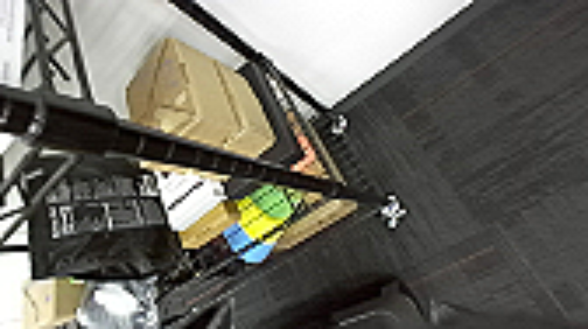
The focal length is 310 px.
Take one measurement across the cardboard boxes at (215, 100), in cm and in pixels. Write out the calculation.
Real size ≈ 23.4 cm
Opposite edges: (136, 74), (265, 117)
Size in the image = sqrt((265 - 136)^2 + (117 - 74)^2) = 136 px
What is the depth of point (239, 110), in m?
0.52
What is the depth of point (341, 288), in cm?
107.9
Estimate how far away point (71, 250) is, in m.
0.53
